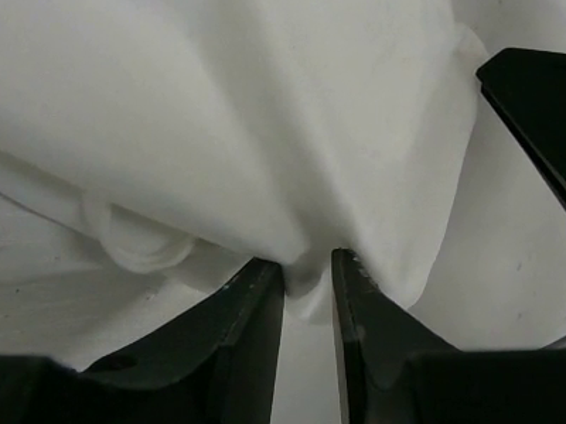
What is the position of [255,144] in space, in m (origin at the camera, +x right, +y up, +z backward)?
(-0.007, 0.017, -0.140)

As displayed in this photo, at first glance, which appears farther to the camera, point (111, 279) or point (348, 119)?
point (348, 119)

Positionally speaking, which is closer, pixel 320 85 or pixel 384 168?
pixel 320 85

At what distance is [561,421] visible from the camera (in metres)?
0.03

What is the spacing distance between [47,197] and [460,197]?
171 millimetres

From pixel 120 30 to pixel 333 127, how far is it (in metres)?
0.06

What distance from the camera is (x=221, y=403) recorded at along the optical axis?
0.07m

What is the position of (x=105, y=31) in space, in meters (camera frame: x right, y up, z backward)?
(-0.035, 0.036, -0.111)

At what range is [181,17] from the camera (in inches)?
4.79

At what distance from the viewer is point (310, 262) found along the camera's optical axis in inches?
6.31

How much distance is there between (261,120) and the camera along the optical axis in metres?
0.14

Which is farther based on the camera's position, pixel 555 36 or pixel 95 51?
pixel 555 36

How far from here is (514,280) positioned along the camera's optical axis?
0.30 meters

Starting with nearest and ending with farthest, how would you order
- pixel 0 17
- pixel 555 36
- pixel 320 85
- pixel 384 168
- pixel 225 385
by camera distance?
pixel 225 385 < pixel 0 17 < pixel 320 85 < pixel 384 168 < pixel 555 36

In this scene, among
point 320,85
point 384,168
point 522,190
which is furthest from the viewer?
point 522,190

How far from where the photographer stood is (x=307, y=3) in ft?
0.47

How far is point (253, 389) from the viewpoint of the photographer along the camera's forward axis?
0.09 metres

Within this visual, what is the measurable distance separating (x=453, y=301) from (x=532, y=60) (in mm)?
139

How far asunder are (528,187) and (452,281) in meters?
0.07

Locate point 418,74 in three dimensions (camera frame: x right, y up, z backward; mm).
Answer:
(44, 44, -174)

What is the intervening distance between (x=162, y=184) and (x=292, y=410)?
116 mm

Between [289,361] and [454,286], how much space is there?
0.10m

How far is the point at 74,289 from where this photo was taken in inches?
5.19
